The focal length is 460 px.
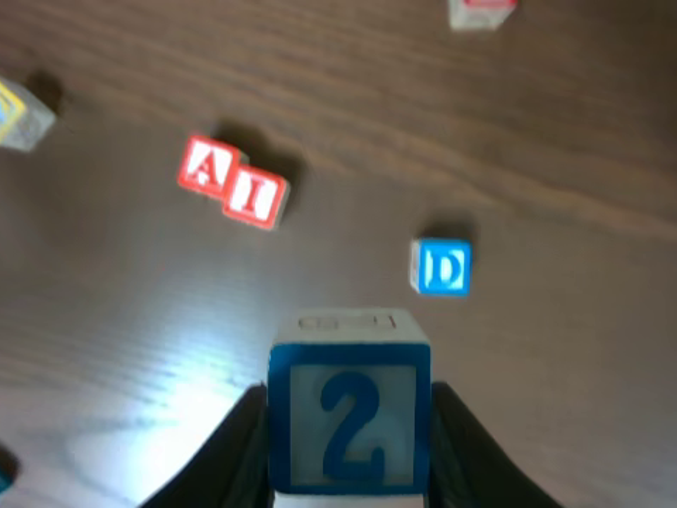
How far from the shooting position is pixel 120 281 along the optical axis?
0.296 meters

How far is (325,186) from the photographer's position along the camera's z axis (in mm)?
291

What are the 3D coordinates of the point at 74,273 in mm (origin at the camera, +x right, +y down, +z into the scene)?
(-171, 12, 295)

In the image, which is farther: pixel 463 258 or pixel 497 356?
pixel 497 356

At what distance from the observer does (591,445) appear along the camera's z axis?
306mm

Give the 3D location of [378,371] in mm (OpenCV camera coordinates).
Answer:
(7, 21, 80)

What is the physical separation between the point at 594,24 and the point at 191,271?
300 millimetres

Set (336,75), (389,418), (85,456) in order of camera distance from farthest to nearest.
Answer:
(85,456), (336,75), (389,418)

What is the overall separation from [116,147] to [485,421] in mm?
299

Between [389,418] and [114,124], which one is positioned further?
[114,124]

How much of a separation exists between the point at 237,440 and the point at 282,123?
0.801 feet

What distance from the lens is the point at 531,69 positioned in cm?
28.6

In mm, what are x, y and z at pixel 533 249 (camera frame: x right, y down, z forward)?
(127, -3, 295)

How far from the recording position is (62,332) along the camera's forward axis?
0.299m

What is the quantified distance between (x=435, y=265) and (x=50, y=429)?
0.274 meters

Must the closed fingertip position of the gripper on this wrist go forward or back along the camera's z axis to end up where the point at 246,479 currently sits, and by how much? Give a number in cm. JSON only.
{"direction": "back", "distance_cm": 2.4}

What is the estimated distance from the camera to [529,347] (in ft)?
0.987

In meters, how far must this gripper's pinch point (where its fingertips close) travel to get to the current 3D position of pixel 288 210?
0.210

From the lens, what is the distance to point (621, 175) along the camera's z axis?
11.49 inches

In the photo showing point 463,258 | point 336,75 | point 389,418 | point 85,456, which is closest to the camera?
point 389,418

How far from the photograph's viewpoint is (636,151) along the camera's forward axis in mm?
290

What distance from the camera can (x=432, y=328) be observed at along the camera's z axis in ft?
0.982

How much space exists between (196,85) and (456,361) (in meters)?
0.243

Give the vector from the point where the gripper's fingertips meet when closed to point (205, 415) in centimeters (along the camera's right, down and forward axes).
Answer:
(-8.9, 7.3, 20.9)

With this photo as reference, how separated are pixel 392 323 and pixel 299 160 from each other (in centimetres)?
21.3

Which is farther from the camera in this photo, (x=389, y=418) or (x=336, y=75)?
(x=336, y=75)

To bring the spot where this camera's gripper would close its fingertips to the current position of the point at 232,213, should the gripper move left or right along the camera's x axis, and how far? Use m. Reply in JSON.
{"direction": "left", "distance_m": 0.061}
